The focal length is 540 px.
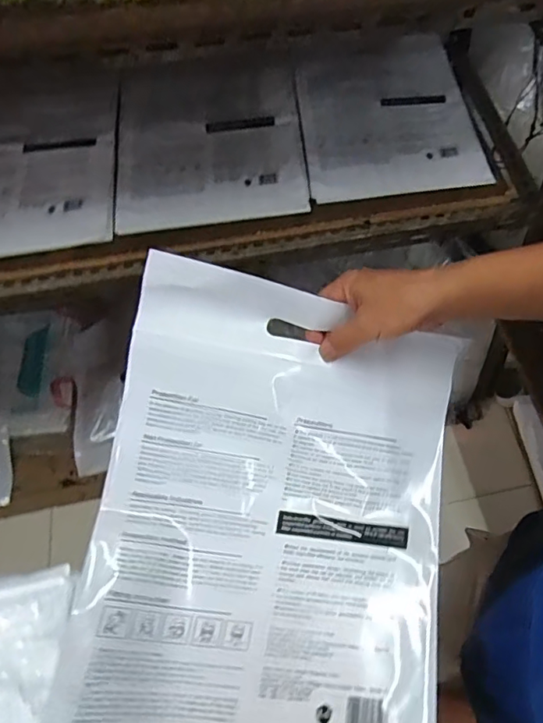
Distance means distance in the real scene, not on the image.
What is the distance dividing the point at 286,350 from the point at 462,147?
0.673 metres

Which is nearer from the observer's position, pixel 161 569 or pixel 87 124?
pixel 161 569

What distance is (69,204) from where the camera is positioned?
0.990m

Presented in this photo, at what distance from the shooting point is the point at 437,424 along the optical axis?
0.499 metres

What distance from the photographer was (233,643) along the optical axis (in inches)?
17.38

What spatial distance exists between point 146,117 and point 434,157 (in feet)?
1.768

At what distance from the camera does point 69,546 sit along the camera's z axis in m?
1.476

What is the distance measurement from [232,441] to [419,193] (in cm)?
59.9

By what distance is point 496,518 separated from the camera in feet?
4.058

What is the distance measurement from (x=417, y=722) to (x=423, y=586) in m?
0.108

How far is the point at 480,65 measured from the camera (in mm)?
1224

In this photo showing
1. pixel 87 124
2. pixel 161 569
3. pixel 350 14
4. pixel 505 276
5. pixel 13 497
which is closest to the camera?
pixel 505 276

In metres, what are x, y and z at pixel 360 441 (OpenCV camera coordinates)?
(0.089, 0.079, 0.493)

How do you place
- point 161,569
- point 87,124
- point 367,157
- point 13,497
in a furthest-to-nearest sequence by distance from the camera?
point 13,497, point 87,124, point 367,157, point 161,569

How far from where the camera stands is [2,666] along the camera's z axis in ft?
1.371

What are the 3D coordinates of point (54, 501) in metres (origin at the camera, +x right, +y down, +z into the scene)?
(-0.540, 0.382, 1.506)

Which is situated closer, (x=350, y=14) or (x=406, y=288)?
(x=406, y=288)

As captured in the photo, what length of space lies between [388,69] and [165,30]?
600 millimetres

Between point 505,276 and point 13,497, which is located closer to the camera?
point 505,276

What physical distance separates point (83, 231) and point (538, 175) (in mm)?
883

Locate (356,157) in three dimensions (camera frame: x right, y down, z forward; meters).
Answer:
(0.162, -0.346, 0.961)

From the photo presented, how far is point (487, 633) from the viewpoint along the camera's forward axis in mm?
460

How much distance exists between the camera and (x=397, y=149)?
0.961 meters
